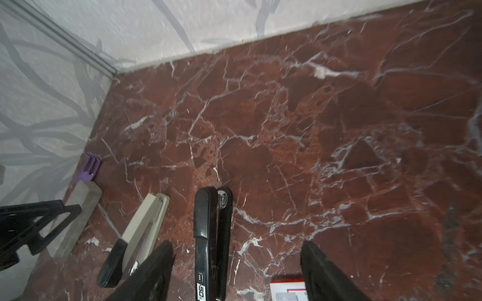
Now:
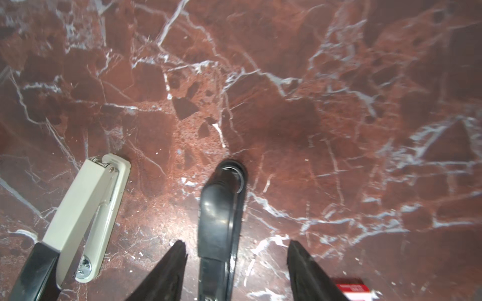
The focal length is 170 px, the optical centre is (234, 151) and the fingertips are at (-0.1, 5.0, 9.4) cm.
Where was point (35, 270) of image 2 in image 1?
[115, 252]
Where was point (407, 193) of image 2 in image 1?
[340, 194]
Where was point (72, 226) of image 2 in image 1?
[135, 230]
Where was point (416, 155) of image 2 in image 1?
[338, 167]
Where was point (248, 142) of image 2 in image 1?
[232, 175]
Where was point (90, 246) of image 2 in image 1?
[140, 254]
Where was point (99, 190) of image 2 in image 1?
[151, 210]
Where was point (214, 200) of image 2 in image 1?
[201, 198]
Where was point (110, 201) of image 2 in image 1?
[156, 221]
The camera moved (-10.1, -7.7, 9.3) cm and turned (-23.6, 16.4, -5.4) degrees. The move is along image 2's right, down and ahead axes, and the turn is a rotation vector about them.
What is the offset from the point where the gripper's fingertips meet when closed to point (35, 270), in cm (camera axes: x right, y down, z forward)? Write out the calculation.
Same point in image 1: (115, 252)
Lens distortion: small
Without the rotation = (115, 252) rotated by (23.6, -16.4, 5.4) degrees = (43, 172)
Parallax in y = 172 - 270 = -98 px
Pixels from centre = 172 - 151 = 21 px
Depth = (focal length · move down - pixels from centre · move ahead) / parallax = (170 · (-7.7) - 21 · 9.3) / (-98) = (-1309 - 195.3) / (-98) = -1504.3 / (-98) = 15.3 cm
Right of the camera ≈ -18.1 cm
Down from the camera ≈ 10.1 cm
Offset = (right, down, depth) - fingertips = (-18.1, 10.1, 15.3) - (-0.1, 5.0, 9.4) = (-18.0, 5.1, 5.9) cm
Between the fingers? no
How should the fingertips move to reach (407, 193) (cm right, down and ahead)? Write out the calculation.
Same point in image 1: (340, 194)
Lens distortion: small
Without the rotation = (340, 194) rotated by (23.6, -16.4, 5.4) degrees = (279, 128)
Parallax in x = 279 - 407 = -128 px
Pixels from centre = 279 - 234 = 45 px
Depth = (focal length · move right - pixels from centre · move ahead) / parallax = (170 · (-10.1) - 45 · 9.3) / (-128) = (-1717 - 418.5) / (-128) = -2135.5 / (-128) = 16.7 cm
Right of the camera ≈ 17.0 cm
Down from the camera ≈ 3.8 cm
Offset = (right, down, depth) - fingertips = (17.0, 3.8, 16.7) - (-0.1, 5.0, 9.4) = (17.1, -1.2, 7.3) cm
Between the fingers? no
